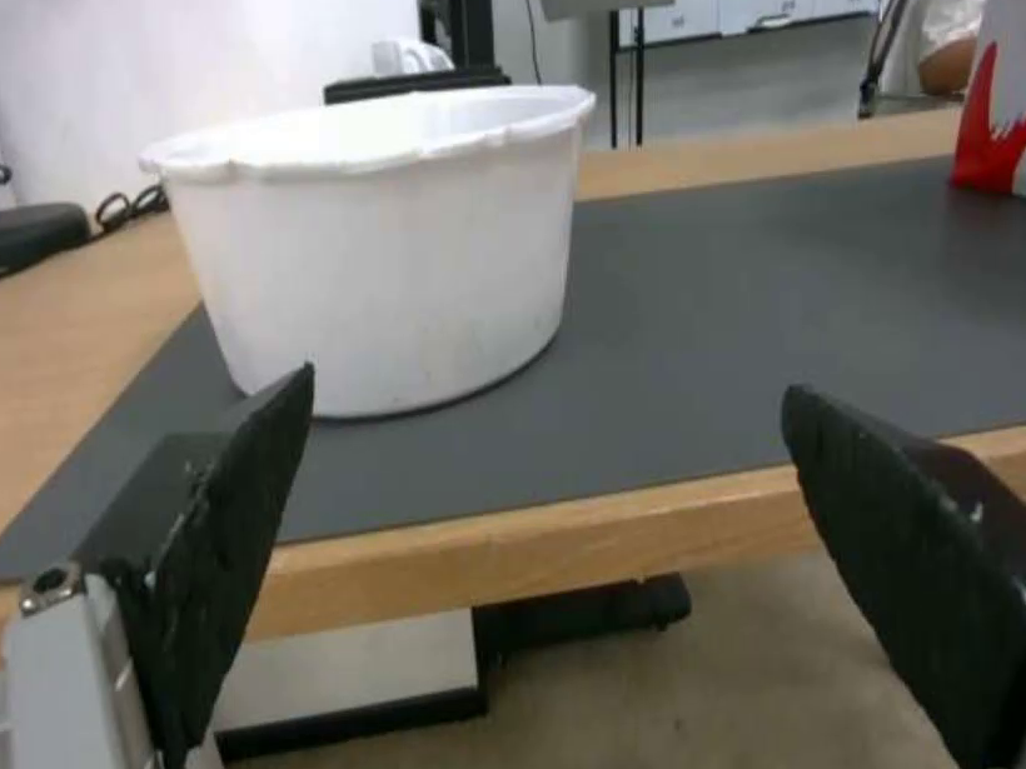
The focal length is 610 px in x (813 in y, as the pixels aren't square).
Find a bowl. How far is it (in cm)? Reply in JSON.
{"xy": [382, 244], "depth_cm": 25.6}
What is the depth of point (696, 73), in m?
3.069
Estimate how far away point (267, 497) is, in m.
0.110
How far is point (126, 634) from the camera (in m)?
0.078
